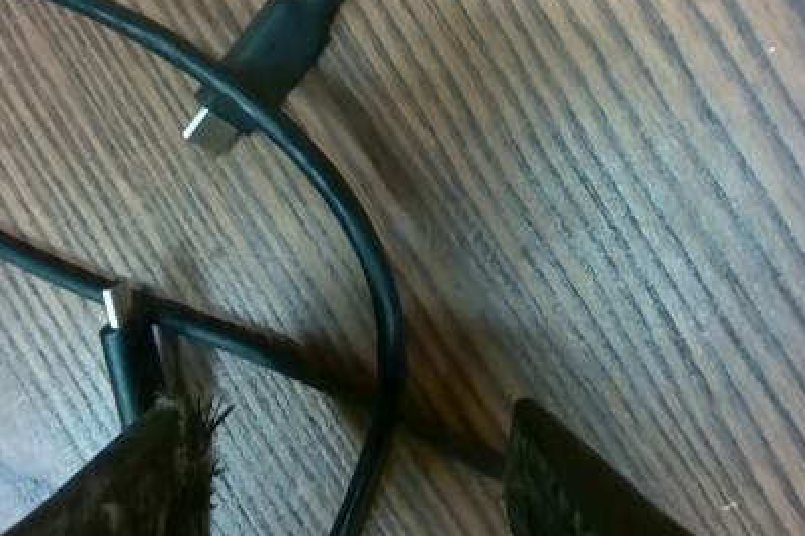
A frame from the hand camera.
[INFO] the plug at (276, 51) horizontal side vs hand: left
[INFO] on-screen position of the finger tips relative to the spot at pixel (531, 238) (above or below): below
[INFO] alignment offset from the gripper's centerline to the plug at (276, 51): left: 0.6 inches, up: 1.8 inches
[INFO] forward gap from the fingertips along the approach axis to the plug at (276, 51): 1.7 inches
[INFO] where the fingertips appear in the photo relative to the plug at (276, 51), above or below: below
